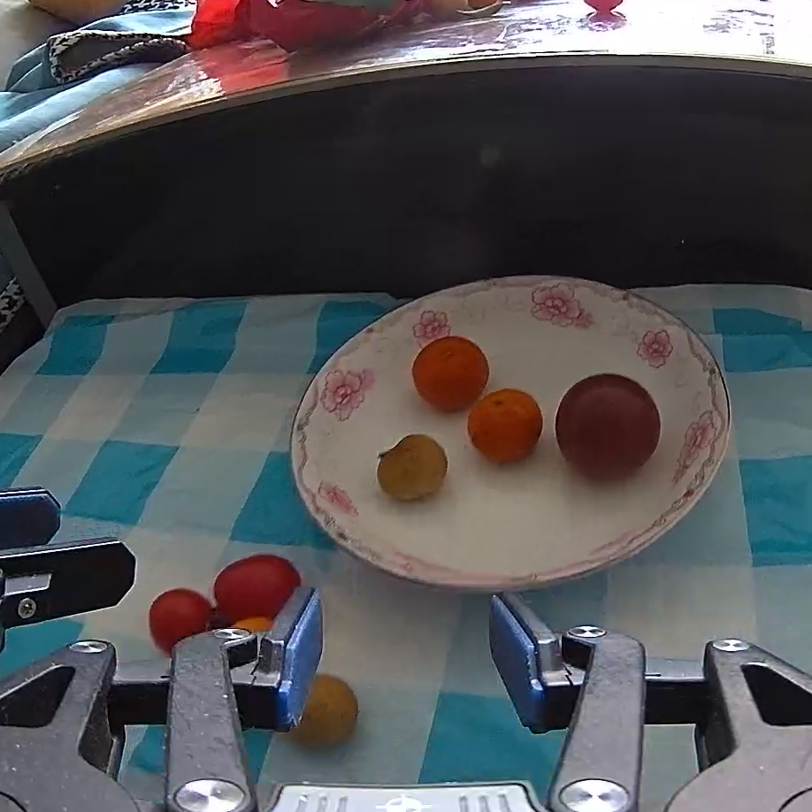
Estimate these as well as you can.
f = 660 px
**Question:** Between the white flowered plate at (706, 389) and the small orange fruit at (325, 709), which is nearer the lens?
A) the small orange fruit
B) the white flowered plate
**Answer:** A)

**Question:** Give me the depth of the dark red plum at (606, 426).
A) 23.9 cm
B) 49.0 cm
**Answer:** A)

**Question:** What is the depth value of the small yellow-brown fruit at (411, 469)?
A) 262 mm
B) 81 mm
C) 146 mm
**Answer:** A)

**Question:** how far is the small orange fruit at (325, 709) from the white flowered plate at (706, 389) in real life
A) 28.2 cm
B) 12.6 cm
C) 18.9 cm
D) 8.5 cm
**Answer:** C)

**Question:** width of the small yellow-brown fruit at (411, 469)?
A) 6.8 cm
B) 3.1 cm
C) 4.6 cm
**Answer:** B)

